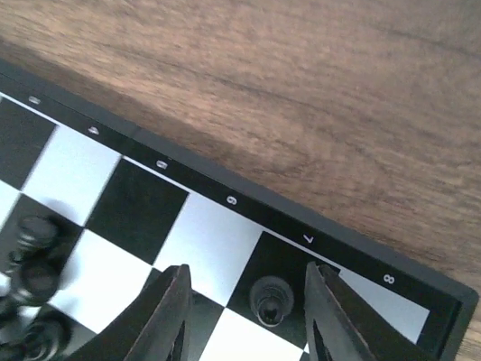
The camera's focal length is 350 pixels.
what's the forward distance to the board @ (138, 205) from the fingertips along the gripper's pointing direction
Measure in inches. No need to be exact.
The remaining forward travel before the fingers are even with the board @ (138, 205) is 2 in.

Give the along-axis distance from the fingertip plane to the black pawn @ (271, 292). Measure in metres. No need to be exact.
Counting only the direction the gripper points, the black pawn @ (271, 292) is ahead of the jaw tips by 0.02 m.

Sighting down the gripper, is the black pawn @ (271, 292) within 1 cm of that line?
No.

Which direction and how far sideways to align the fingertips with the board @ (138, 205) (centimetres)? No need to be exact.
The left/right displacement of the board @ (138, 205) relative to the tool tip is 4 cm to the left.

